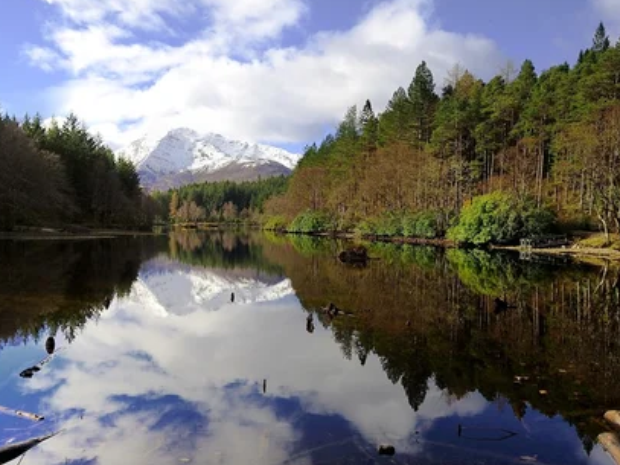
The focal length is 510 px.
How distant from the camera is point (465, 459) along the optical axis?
26.6 ft

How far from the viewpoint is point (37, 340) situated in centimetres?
1400

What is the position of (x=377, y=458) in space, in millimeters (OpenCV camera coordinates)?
(1007, 3479, 7979)

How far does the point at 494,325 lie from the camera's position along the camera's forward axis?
1816 centimetres

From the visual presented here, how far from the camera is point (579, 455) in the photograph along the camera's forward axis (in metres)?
8.53

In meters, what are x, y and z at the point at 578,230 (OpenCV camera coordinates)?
(29.31, -0.13, 60.20)

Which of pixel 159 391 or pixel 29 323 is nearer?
pixel 159 391

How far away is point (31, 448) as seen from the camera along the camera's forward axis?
7407 millimetres

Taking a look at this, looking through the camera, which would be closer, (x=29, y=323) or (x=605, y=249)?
(x=29, y=323)

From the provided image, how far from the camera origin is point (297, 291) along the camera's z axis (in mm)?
26910

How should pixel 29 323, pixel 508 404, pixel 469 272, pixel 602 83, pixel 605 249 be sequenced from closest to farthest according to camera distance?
pixel 508 404 → pixel 29 323 → pixel 469 272 → pixel 605 249 → pixel 602 83

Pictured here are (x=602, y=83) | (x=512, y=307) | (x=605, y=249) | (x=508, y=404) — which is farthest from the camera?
(x=602, y=83)

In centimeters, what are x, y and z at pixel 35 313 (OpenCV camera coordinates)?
(-992, 293, 1738)

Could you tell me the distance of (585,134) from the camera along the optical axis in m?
56.6

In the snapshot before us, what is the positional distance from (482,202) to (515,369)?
51661mm

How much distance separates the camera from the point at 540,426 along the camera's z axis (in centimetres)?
965

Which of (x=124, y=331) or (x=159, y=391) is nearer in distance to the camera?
(x=159, y=391)

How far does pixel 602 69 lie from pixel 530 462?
230ft

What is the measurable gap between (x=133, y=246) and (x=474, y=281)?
44.5 metres

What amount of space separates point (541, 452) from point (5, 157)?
231ft

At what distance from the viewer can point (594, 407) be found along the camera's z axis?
1065 cm

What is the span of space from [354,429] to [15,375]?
7632mm

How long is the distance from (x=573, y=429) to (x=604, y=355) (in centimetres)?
588
